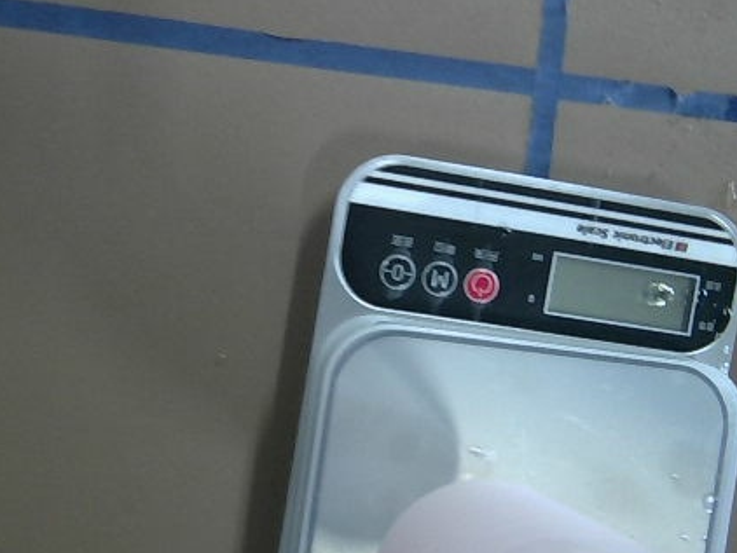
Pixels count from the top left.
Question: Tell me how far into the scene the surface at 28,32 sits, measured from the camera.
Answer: 26.5cm.

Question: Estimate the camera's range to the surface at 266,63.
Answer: 28.0cm.

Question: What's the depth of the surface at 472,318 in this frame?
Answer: 27.7cm.

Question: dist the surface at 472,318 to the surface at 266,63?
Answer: 11.2cm.

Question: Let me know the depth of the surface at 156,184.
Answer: 27.4cm.

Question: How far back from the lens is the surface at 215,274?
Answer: 27.9cm.

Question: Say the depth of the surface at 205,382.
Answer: 28.0cm.

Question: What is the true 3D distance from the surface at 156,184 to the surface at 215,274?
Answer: 3.7cm.

